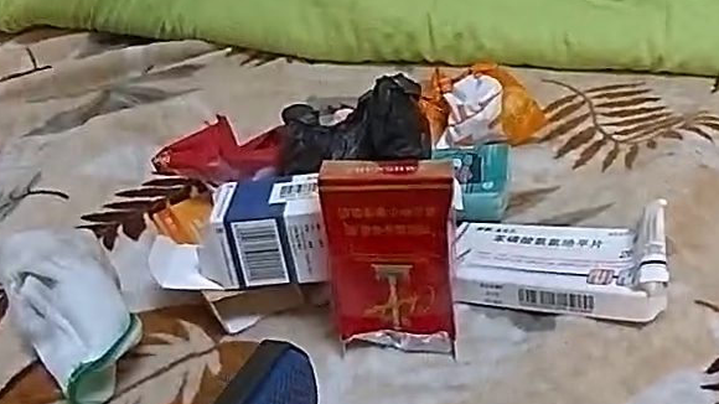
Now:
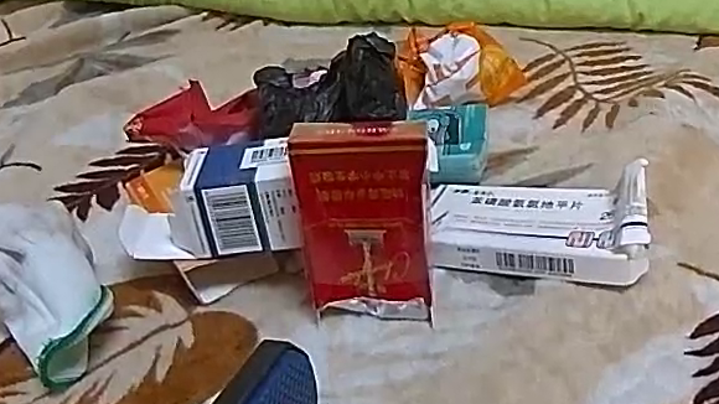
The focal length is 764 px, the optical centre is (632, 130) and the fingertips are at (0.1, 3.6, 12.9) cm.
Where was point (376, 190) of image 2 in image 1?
[403, 226]
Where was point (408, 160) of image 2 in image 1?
[434, 198]
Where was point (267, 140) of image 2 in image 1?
[295, 176]
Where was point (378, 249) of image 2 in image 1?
[404, 283]
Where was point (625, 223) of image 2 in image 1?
[644, 261]
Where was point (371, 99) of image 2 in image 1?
[397, 138]
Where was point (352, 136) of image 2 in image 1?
[380, 174]
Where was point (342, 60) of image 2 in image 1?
[369, 99]
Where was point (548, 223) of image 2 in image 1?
[569, 261]
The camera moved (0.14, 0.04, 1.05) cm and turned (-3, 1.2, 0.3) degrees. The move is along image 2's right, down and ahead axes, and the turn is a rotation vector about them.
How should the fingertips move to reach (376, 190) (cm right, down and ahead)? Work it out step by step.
In image 1: (403, 226)
Lens distortion: too large to triangulate
Depth ≈ 28.4 cm
Right of the camera ≈ -9.9 cm
Down from the camera ≈ 2.3 cm
Offset = (right, down, depth) − fingertips = (-9.9, 2.3, 28.4) − (0.1, 3.6, 12.9) = (-10.0, -1.3, 15.5) cm
Between the fingers? no
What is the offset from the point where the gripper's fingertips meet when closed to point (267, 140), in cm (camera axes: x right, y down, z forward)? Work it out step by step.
In image 1: (295, 176)
Lens distortion: too large to triangulate
Depth ≈ 31.8 cm
Right of the camera ≈ -16.5 cm
Down from the camera ≈ 0.5 cm
Offset = (right, down, depth) − fingertips = (-16.5, 0.5, 31.8) − (0.1, 3.6, 12.9) = (-16.6, -3.1, 18.9) cm
Between the fingers? no
